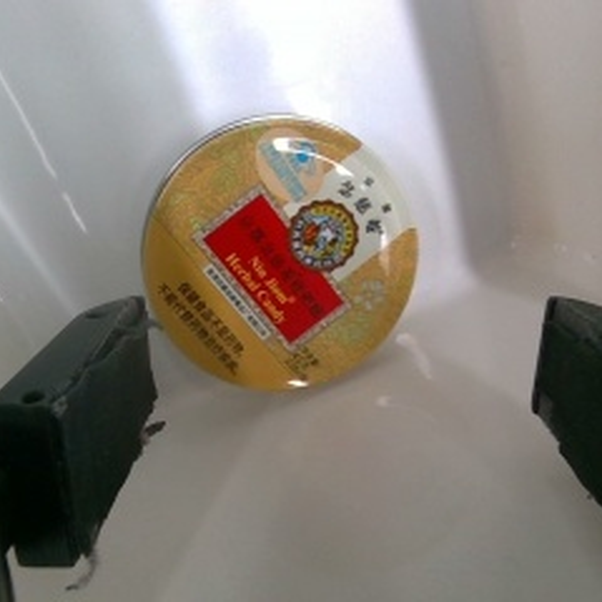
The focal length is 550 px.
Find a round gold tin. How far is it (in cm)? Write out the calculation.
Position in the image: (279, 252)
Opposite edges: (181, 349), (373, 158)
Size in pixels = √((373 - 181)² + (349 - 158)²) = 271 px
Physical size ≈ 6.7 cm
Depth = focal length · physical size / size in pixels = 550 · 6.7 / 271 = 13.6 cm
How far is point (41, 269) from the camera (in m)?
0.148
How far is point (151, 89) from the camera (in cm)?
13.9
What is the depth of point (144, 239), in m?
0.128
